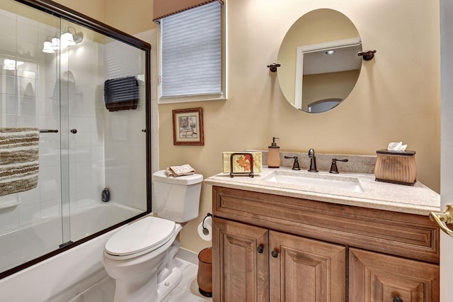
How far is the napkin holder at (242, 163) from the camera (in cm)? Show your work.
Opposite edges: (222, 162), (262, 162)
Actual size ≈ 23.9 cm
Size in pixels = 262 − 222 = 40 px
Focal length ≈ 210 px
Depth = focal length × actual size / size in pixels = 210 × 23.9 / 40 = 125.5 cm
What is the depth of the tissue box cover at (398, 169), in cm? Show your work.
Opposite edges: (374, 168), (416, 168)
Actual size ≈ 20.4 cm
Size in pixels = 416 − 374 = 42 px
Depth = focal length × actual size / size in pixels = 210 × 20.4 / 42 = 102.0 cm
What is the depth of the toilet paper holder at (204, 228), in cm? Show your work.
Opposite edges: (208, 212), (204, 234)
Actual size ≈ 16.1 cm
Size in pixels = √((208 − 204)² + (234 − 212)²) = 22 px
Depth = focal length × actual size / size in pixels = 210 × 16.1 / 22 = 153.7 cm
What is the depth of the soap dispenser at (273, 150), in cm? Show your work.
Opposite edges: (273, 136), (273, 168)
Actual size ≈ 21.3 cm
Size in pixels = 168 − 136 = 32 px
Depth = focal length × actual size / size in pixels = 210 × 21.3 / 32 = 139.8 cm
